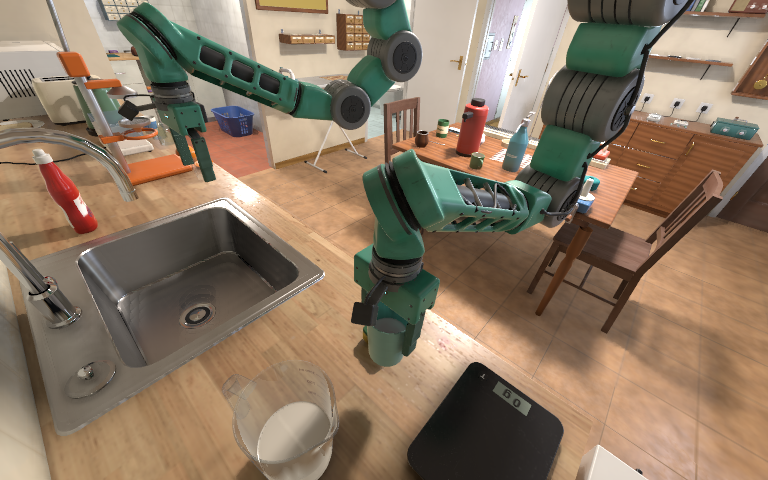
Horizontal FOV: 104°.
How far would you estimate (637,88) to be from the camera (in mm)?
427

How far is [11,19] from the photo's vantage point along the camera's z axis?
1667 millimetres

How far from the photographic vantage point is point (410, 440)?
0.47m

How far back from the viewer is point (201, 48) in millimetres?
556

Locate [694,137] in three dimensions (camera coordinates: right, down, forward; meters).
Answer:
(2.648, -0.874, 2.567)

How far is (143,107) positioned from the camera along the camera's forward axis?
1.862 ft

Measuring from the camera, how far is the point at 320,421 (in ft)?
1.47

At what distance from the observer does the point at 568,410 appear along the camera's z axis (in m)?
0.53

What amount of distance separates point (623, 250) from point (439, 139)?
130.5 centimetres

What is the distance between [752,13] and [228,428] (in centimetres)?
405.8

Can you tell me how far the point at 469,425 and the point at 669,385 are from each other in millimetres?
1771

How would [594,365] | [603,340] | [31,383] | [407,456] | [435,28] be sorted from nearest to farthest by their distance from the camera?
1. [407,456]
2. [31,383]
3. [594,365]
4. [603,340]
5. [435,28]

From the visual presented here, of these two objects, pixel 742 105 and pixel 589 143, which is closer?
pixel 589 143

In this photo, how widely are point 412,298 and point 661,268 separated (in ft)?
9.45

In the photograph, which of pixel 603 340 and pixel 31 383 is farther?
pixel 603 340

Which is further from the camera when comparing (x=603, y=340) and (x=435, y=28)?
(x=435, y=28)

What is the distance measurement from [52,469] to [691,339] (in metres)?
2.69

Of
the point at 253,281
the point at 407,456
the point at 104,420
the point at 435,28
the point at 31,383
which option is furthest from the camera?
the point at 435,28

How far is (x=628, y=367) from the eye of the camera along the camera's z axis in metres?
1.62

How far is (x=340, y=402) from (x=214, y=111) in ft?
14.90

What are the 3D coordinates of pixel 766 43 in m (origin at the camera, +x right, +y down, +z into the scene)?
(2.969, -1.525, 2.337)

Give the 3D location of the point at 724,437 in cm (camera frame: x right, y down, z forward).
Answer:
(154.4, 89.6, 136.5)

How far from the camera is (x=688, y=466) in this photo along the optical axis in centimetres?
126.5
